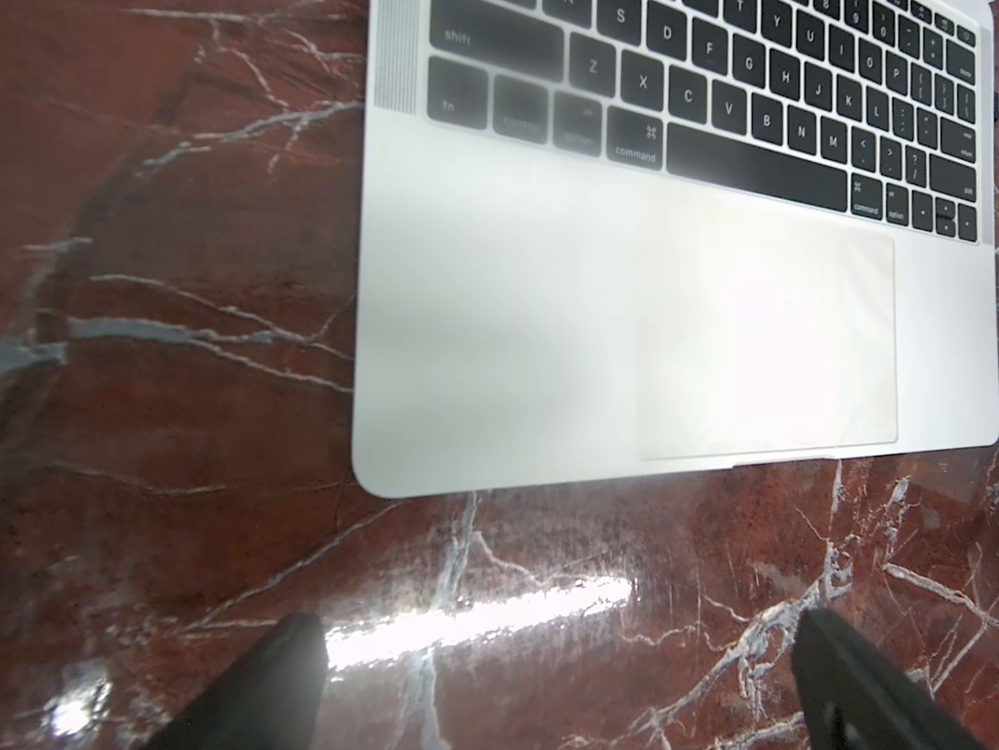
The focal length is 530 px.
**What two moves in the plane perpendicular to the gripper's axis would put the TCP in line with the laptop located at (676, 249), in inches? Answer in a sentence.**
The gripper should go 1.6 in to the right and 1.2 in up.

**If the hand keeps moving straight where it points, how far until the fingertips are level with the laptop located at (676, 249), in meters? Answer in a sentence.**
Moving straight along its axis, the tool tip reaches the level of the laptop located at (676, 249) after 0.108 m.

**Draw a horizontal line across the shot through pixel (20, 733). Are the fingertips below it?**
No.

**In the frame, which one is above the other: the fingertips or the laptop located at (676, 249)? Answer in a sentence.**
In the frame, the laptop located at (676, 249) is above the fingertips.

